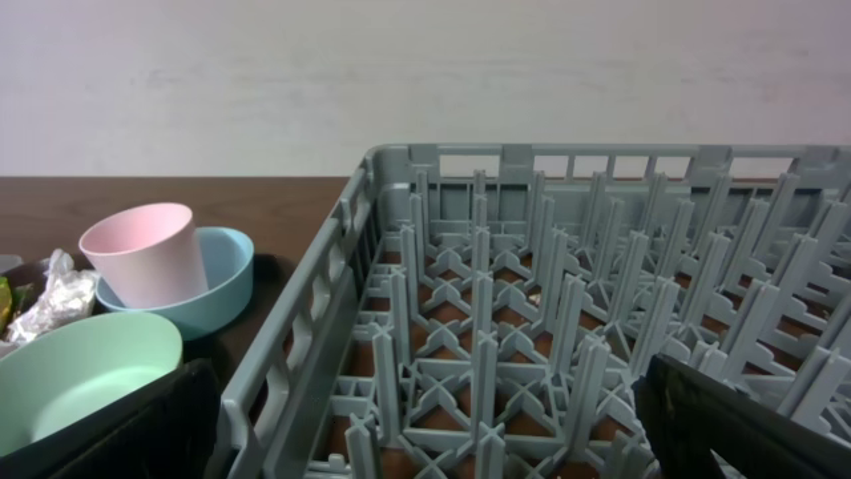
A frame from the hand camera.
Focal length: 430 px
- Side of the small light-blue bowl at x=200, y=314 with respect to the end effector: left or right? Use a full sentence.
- With the gripper as reference, the small light-blue bowl at x=200, y=314 sits to the left.
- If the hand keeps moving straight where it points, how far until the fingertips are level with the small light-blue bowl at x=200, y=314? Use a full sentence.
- For the fingertips to be even with the small light-blue bowl at x=200, y=314, the arm must advance 8.1 inches.
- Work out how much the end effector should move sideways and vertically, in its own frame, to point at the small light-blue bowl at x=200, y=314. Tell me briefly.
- Go 6.8 inches to the left and 4.8 inches down.
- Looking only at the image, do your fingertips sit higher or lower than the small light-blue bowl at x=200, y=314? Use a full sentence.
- The fingertips are lower in the image.
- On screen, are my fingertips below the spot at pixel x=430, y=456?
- No.
